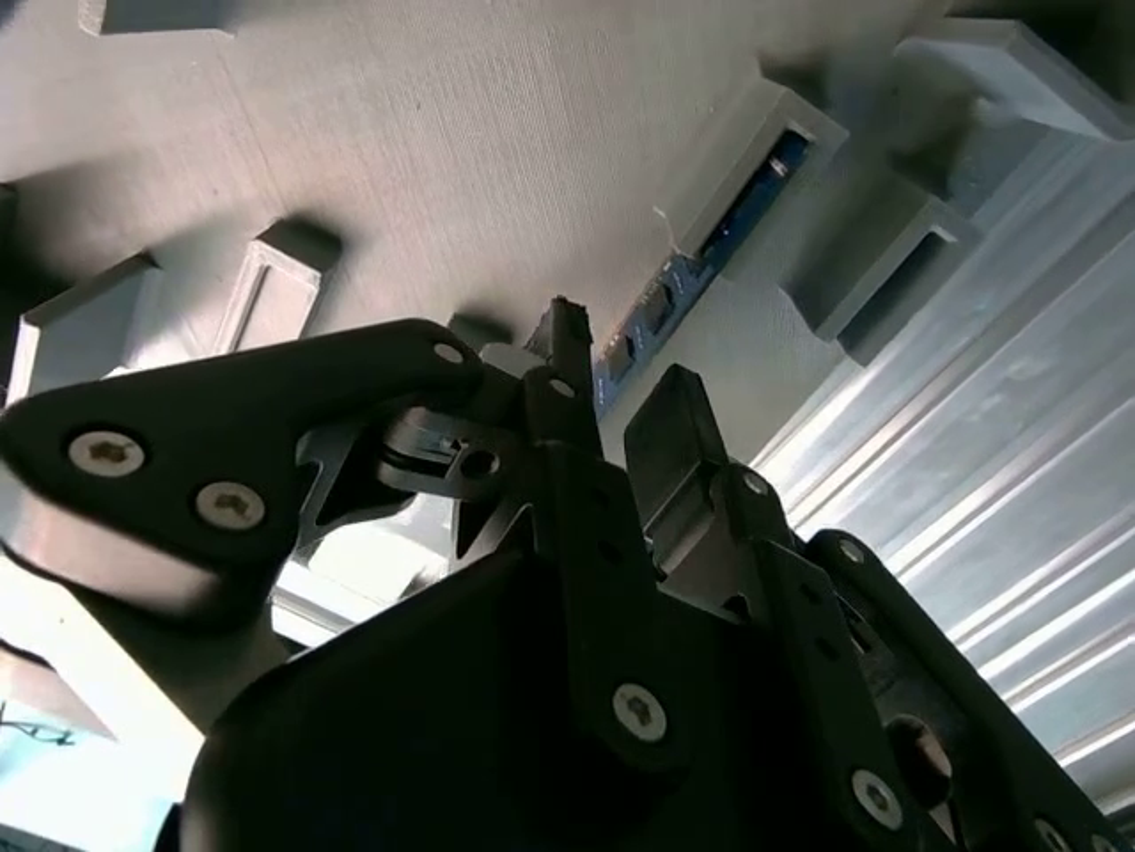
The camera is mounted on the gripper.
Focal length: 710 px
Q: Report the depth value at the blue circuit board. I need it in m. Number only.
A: 0.152
